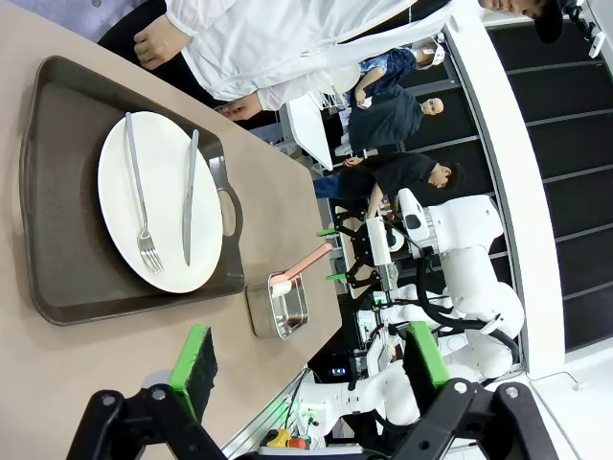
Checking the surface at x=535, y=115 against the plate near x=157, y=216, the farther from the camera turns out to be the surface at x=535, y=115.
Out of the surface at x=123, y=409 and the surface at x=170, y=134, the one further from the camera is the surface at x=170, y=134.
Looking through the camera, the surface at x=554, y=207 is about 285 cm away.
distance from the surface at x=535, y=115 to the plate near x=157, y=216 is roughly 372 cm
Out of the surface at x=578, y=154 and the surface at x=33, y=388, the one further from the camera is the surface at x=578, y=154.
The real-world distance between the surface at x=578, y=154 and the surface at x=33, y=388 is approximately 405 cm.
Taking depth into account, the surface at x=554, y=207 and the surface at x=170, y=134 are 359 cm apart.
